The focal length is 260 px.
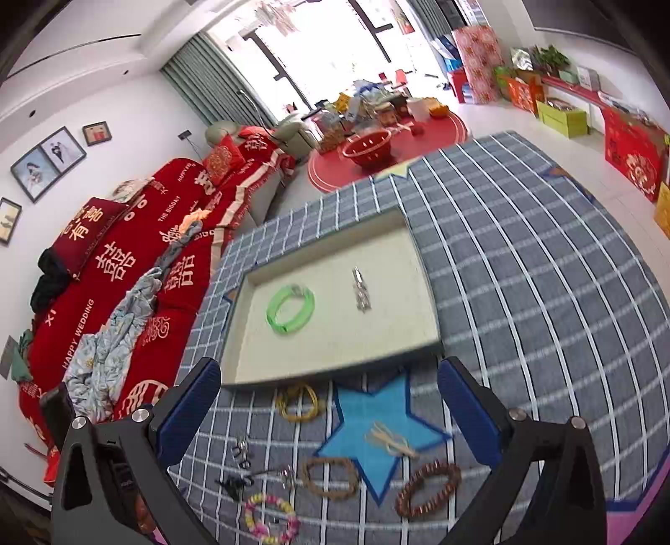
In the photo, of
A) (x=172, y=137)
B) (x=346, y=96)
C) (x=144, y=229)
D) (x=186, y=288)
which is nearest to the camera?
(x=186, y=288)

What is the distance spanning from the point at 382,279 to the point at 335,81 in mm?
4701

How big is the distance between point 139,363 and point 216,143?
7.699 feet

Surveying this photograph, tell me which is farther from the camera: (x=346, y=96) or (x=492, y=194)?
(x=346, y=96)

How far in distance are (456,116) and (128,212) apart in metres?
2.001

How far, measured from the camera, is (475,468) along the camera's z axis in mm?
143

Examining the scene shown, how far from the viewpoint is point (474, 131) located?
4.617ft

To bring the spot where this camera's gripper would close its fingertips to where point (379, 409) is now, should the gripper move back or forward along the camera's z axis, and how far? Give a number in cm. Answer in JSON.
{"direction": "forward", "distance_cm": 9.3}

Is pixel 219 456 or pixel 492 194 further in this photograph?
pixel 492 194

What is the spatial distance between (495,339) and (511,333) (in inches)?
0.71

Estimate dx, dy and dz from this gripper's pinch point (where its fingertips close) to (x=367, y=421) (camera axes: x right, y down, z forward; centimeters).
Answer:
(3.6, 9.3, 9.1)

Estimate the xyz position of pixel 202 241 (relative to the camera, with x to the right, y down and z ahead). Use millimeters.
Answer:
(-653, -233, 1212)

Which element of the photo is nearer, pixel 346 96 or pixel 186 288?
pixel 186 288

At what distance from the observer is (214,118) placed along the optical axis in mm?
2689

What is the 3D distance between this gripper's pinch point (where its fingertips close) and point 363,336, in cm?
15.7

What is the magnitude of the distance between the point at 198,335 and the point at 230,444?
0.879ft

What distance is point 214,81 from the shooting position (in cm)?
227.6

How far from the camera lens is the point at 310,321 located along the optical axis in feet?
1.094

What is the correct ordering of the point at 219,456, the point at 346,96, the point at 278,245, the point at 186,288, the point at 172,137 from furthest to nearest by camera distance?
the point at 172,137 > the point at 346,96 > the point at 186,288 > the point at 278,245 > the point at 219,456

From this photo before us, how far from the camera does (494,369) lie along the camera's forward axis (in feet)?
0.607

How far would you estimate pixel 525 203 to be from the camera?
260mm

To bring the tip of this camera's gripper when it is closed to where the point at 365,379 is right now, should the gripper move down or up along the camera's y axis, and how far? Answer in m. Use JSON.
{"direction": "down", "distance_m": 0.058}

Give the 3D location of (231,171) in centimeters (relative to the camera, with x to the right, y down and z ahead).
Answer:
(-83.3, -99.0, 195.9)

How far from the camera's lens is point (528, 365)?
167 mm

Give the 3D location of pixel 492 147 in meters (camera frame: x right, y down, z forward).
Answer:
(0.309, -0.261, 0.358)

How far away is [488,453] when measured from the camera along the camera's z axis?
0.056 meters

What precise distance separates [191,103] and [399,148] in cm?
333.2
